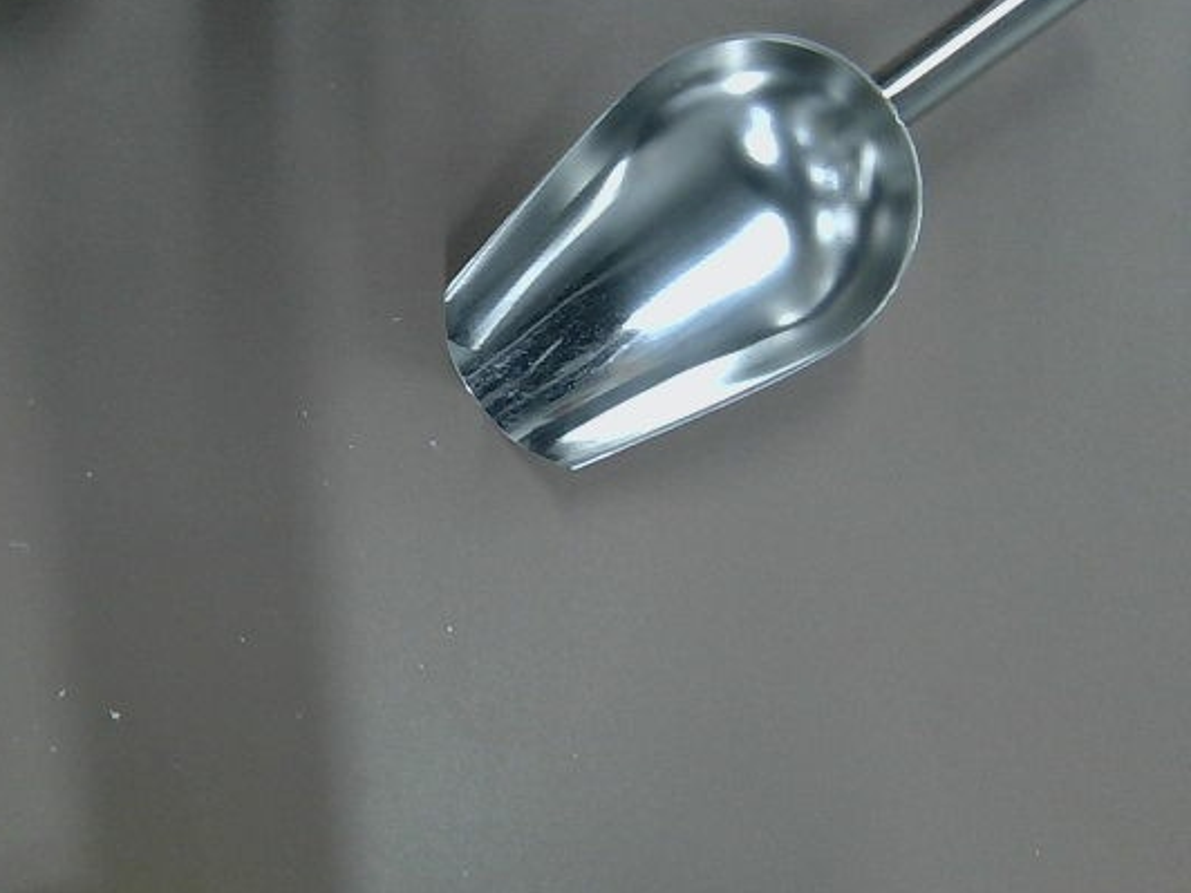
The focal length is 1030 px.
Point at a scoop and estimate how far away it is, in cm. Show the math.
Position in the image: (699, 249)
Edges: (726, 39), (914, 248)
Apparent span = sqrt((914 - 726)^2 + (248 - 39)^2) = 281 px
True span: about 8.0 cm
Depth = focal length * true span / apparent span = 1030 * 8.0 / 281 = 29.3 cm
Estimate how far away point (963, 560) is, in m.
0.346
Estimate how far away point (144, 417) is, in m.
0.343
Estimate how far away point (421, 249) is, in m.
0.338
